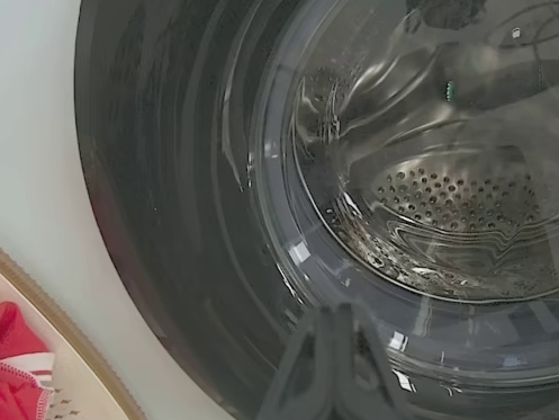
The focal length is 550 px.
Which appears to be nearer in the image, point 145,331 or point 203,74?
point 203,74

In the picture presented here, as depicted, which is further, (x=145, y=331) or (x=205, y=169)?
(x=145, y=331)

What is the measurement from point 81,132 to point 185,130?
64 millimetres

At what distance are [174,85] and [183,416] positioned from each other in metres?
0.29

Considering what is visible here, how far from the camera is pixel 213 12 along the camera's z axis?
0.28m

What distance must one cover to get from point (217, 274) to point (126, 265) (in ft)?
0.20

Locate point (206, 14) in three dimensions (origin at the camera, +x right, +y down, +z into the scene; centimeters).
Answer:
(-3.5, -9.6, 28.2)

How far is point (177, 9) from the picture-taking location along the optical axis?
0.28 meters

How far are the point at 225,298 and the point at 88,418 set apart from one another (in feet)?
0.54

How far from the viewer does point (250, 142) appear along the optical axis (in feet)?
1.11

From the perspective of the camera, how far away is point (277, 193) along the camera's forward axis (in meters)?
0.37

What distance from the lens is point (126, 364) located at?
0.45m

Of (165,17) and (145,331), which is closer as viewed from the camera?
(165,17)

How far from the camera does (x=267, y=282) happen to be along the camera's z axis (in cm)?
35.9

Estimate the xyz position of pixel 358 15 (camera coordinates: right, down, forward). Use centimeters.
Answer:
(4.4, -10.8, 30.7)

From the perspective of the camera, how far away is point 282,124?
0.35 m

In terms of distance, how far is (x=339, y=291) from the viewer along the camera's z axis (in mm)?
383

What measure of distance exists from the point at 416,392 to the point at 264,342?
109 millimetres

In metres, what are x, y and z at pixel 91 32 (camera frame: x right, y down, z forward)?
(-0.095, -0.091, 0.299)

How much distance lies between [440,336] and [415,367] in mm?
29

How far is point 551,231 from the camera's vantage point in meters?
0.35
